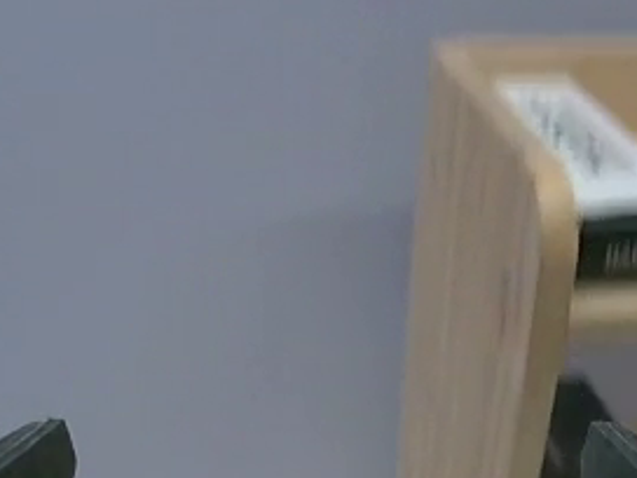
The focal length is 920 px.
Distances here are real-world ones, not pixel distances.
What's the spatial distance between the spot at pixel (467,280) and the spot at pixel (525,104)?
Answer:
About 10.0 cm
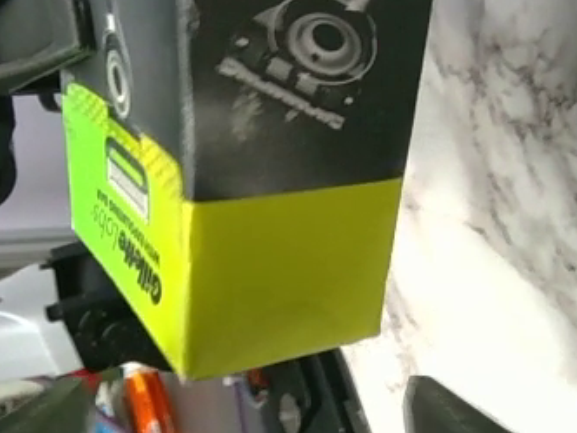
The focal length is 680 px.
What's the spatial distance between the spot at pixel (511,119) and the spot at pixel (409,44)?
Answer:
About 13.2 cm
